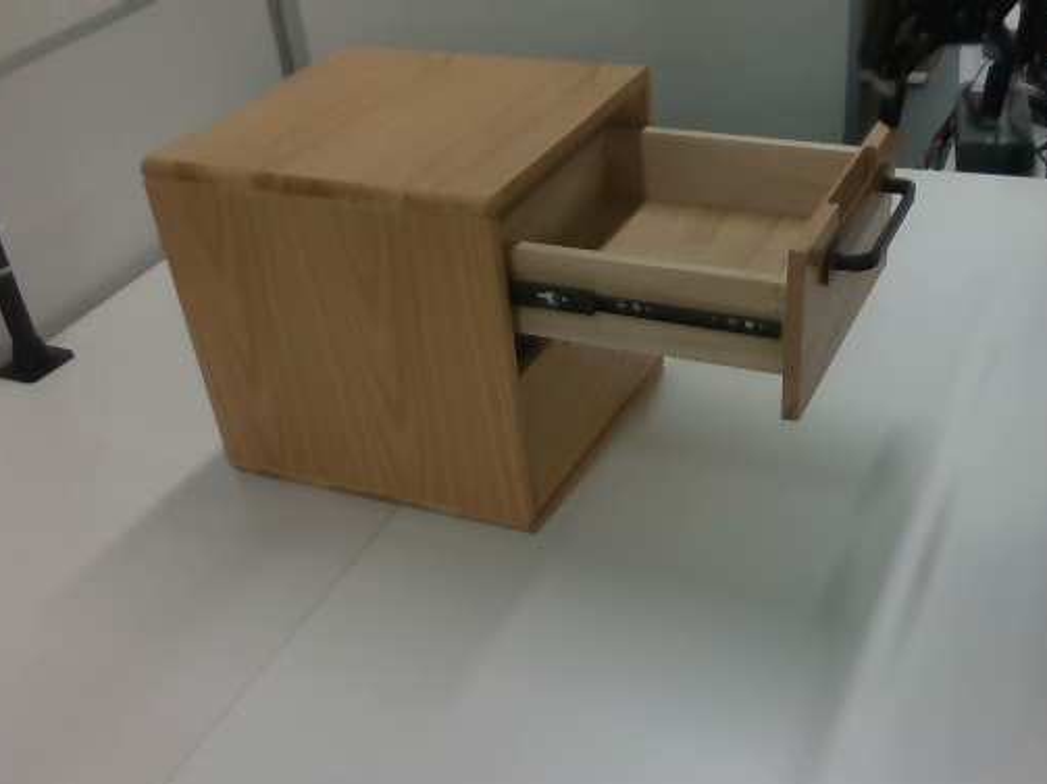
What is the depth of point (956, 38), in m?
0.949
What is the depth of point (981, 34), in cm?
95.4
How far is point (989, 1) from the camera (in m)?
0.939
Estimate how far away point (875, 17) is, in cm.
93.6
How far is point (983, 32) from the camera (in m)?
0.954
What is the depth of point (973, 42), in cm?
95.7
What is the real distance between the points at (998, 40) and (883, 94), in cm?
9.2
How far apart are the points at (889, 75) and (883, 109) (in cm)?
2.7
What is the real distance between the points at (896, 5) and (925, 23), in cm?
3.7
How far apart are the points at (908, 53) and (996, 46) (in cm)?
7.3
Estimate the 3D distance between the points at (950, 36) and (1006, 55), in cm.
5.6
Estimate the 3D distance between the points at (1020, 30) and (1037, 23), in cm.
2.3
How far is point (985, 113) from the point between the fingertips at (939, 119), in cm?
4.2
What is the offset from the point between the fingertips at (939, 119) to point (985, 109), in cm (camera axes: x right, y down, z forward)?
3.9, -1.1, 1.0
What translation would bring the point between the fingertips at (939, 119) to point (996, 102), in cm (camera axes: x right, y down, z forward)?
4.3, -1.2, -0.4
